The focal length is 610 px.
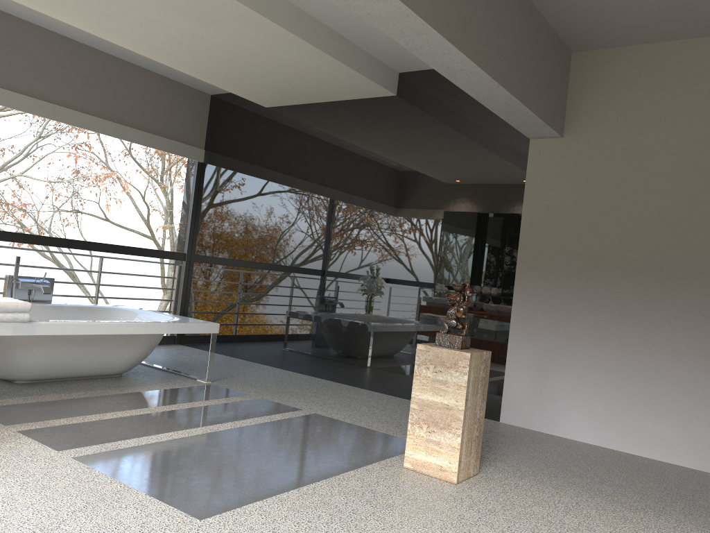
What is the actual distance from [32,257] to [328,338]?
12.2 feet

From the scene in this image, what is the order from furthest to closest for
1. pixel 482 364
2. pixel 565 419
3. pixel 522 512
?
pixel 565 419, pixel 482 364, pixel 522 512

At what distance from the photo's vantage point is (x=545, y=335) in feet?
15.8

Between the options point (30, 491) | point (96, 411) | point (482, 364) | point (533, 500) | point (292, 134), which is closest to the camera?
point (30, 491)

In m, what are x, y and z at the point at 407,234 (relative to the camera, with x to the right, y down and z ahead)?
(0.48, -0.24, 5.62)

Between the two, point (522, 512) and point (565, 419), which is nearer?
point (522, 512)

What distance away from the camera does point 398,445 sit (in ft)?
12.8

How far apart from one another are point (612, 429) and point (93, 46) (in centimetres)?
581

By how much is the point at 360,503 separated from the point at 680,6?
143 inches

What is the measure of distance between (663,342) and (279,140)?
4218mm

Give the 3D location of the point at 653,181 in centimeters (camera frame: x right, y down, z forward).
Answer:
(217, -57, 447)

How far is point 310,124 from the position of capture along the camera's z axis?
253 inches

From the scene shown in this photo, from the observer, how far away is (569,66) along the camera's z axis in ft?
16.0

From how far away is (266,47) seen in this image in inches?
195

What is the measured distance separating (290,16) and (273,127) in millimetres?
2218

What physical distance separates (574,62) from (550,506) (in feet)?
11.2

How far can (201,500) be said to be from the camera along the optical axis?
104 inches

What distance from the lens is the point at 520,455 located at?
3992mm

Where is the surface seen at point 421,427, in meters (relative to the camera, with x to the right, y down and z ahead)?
(0.37, 0.92, 3.39)

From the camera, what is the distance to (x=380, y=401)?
17.2 ft

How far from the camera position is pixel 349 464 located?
3.39 m

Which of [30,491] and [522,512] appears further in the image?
[522,512]

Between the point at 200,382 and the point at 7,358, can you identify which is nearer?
the point at 7,358
